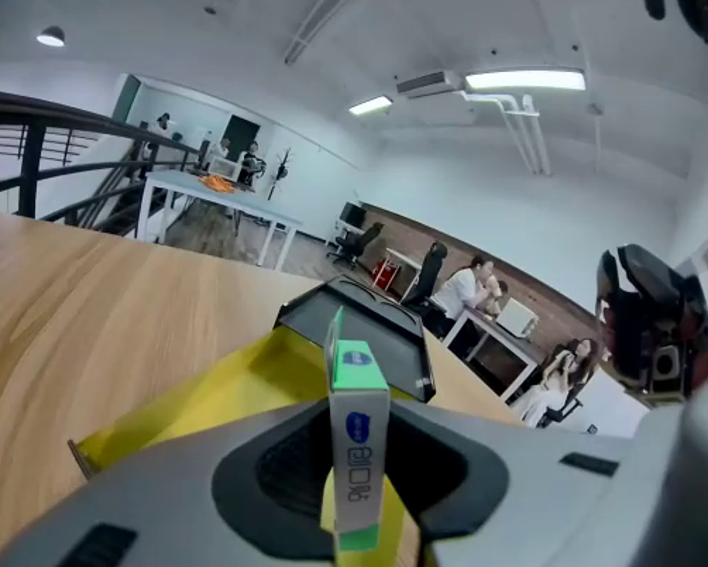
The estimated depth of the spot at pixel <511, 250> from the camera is 2.536 m.
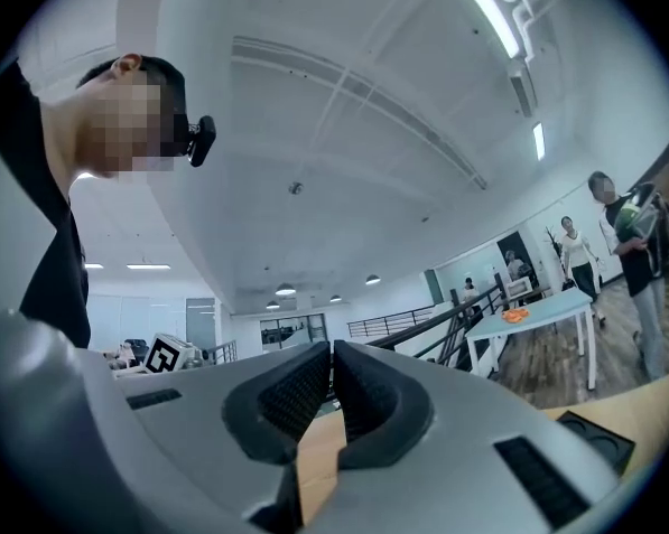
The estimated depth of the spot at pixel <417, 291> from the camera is 6.017 m.
